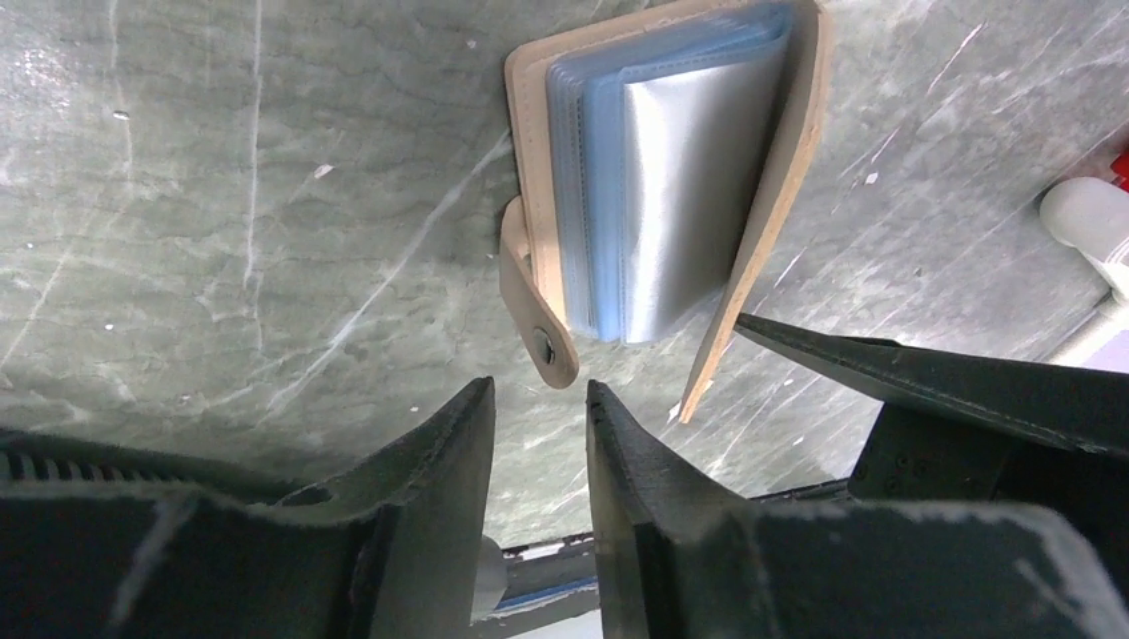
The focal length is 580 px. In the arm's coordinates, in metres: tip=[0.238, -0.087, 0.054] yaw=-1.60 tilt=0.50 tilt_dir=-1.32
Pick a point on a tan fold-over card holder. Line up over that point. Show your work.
Tan fold-over card holder: pixel (788, 160)
Spot straight below the gripper: (472, 283)
Gap right in the picture ≈ 0.079 m
Gap up in the picture ≈ 0.041 m
Picture right, in the arm's axes = (cos(yaw), sin(yaw)) = (cos(-1.60), sin(-1.60)) = (-0.029, -1.000)
Picture up, in the arm's axes = (-sin(yaw), cos(yaw)) = (1.000, -0.029)
Move = gap right × picture right + gap up × picture up = 0.079 × (-0.029, -1.000) + 0.041 × (1.000, -0.029) = (0.039, -0.080) m
Goal = tip + move = (0.238, -0.087) + (0.039, -0.080) = (0.277, -0.167) m
Distance to move = √(0.039² + (-0.080)²) = 0.089 m
Lined up before moving (within 0.02 m)? 0.089 ≥ 0.02, so no
